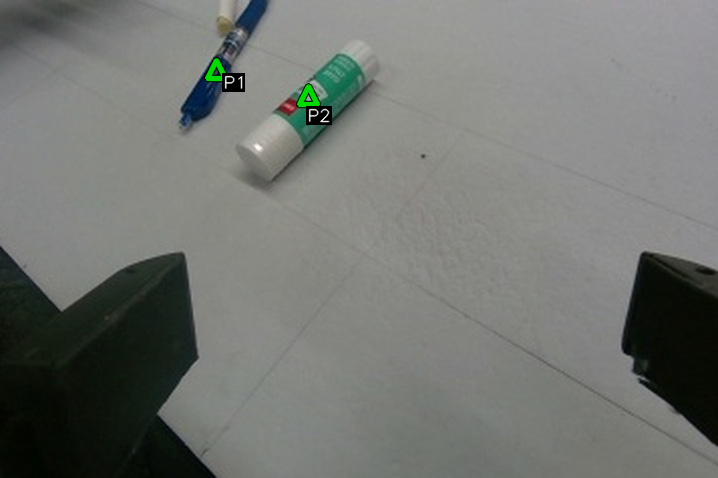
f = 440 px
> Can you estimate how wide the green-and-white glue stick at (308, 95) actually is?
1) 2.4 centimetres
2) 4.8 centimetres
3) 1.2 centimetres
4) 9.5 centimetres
1
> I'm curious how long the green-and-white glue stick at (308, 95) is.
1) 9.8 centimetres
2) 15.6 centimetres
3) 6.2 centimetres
1
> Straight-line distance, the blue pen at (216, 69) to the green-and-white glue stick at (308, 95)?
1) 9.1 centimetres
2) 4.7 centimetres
1
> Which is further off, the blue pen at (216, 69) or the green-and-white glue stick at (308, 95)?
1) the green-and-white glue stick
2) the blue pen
2
